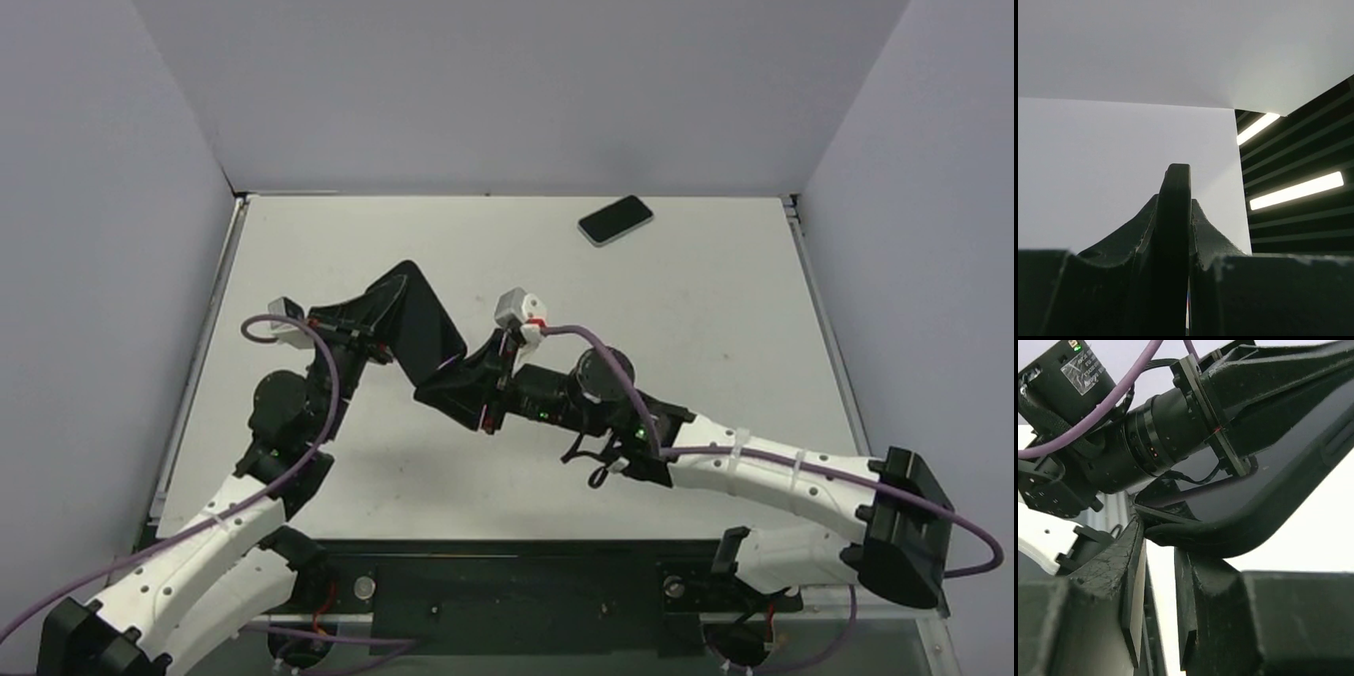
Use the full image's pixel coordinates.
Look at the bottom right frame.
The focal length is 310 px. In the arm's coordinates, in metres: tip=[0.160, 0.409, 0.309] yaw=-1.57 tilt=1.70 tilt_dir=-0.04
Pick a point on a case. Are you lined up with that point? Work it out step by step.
Case: pixel (1294, 452)
Where the gripper would land if lowered vertically: (1162, 527)
Error right in the image ≈ 0.058 m
Error up in the image ≈ -0.020 m, ignoring height (the point only appears above the landing spot because of the viewpoint)
Image right, in the arm's axes = (cos(yaw), sin(yaw)) = (cos(-1.57), sin(-1.57)) = (0.001, -1.000)
Image up, in the arm's axes = (-sin(yaw), cos(yaw)) = (1.000, 0.001)
Move = error right · image right + error up · image up = 0.058 · (0.001, -1.000) + (-0.020) · (1.000, 0.001) = (-0.020, -0.058) m
Target = tip + move = (0.160, 0.409) + (-0.020, -0.058) = (0.140, 0.351) m
Distance to move = √((-0.020)² + (-0.058)²) = 0.061 m
Lined up (within 0.02 m)? 0.061 ≥ 0.02, so no
